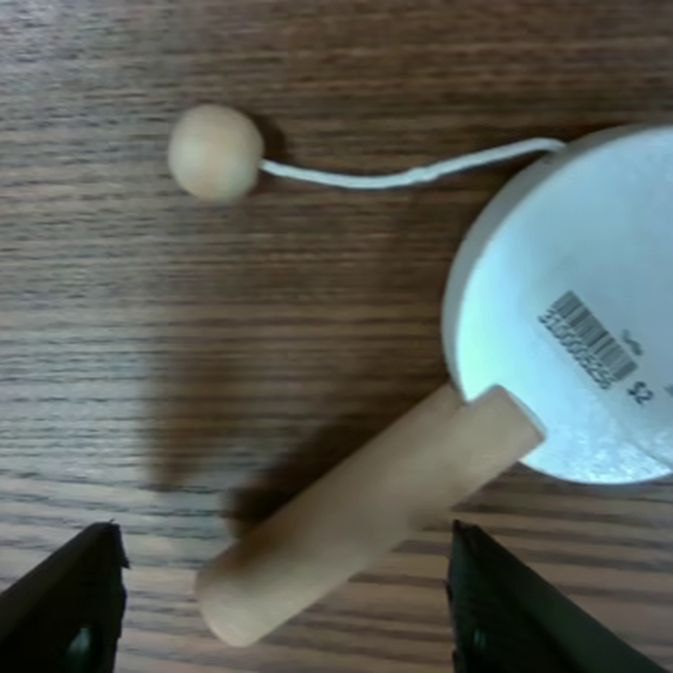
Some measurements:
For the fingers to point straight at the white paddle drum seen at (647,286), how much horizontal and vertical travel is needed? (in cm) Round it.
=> The offset is 5 cm right and 4 cm up.
